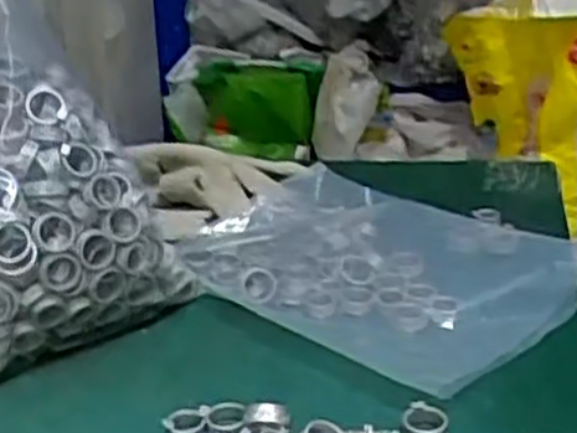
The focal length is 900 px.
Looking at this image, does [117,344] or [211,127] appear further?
[211,127]

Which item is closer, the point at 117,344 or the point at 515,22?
the point at 117,344

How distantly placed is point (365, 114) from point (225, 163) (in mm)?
999

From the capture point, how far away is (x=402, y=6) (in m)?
2.241

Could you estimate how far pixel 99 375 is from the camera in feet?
1.924

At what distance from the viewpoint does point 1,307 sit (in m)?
0.566

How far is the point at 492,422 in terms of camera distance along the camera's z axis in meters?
0.506

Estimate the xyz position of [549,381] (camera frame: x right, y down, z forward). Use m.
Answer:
(0.157, 0.099, 0.544)

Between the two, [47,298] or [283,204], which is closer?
[47,298]

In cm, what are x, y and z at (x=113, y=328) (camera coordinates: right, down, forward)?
(-12.4, 7.9, 63.2)

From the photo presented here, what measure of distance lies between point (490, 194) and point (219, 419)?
0.414m

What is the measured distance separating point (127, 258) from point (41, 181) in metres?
0.079

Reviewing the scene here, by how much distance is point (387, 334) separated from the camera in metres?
0.601

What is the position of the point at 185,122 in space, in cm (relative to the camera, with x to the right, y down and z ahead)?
(-24.1, -22.1, 210.3)

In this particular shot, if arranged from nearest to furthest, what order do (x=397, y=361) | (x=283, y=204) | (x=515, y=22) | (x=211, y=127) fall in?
(x=397, y=361), (x=283, y=204), (x=515, y=22), (x=211, y=127)

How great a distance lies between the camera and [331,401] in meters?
0.569

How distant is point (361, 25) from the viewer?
2316mm

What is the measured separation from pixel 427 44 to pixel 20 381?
1706 millimetres

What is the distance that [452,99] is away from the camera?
1.920 metres

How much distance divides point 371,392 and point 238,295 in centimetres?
15.6

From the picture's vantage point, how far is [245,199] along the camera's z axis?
0.829 m

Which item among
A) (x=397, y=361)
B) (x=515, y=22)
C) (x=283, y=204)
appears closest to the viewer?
(x=397, y=361)

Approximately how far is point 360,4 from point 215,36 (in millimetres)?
379
